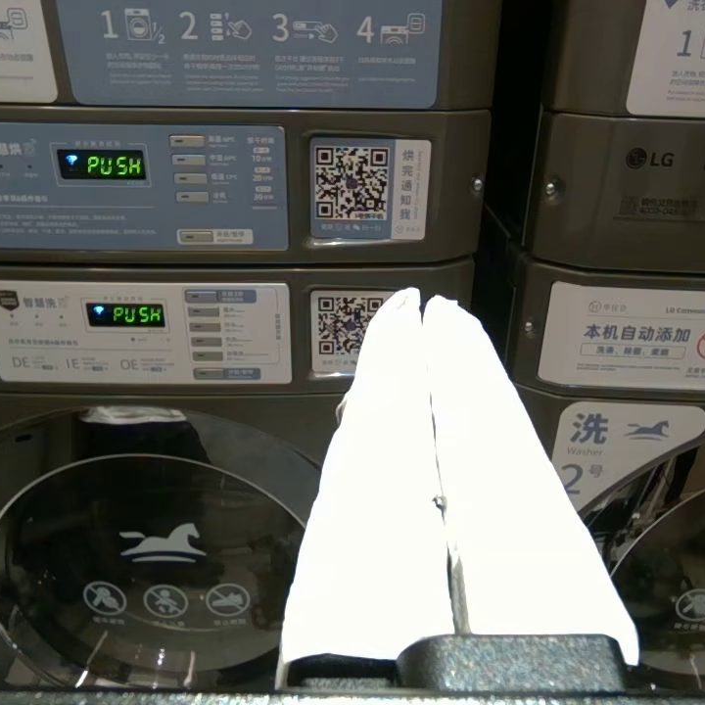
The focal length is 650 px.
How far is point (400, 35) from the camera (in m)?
0.493
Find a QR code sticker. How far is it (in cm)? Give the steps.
Pixel: (351, 167)
Opposite edges: (314, 183), (389, 183)
Size in the image = 389 - 314 = 75 px
True size ≈ 6.3 cm
Distance from the camera = focal length × true size / size in the image = 650 × 6.3 / 75 = 54.6 cm
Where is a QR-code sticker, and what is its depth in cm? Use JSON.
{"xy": [343, 309], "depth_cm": 60.1}
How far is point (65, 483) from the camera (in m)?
0.708
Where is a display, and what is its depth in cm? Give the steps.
Pixel: (99, 164)
Opposite edges: (59, 164), (144, 165)
Size in the image = √((144 - 59)² + (165 - 164)²) = 85 px
True size ≈ 6.9 cm
Distance from the camera = focal length × true size / size in the image = 650 × 6.9 / 85 = 52.8 cm
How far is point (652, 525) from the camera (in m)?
0.731
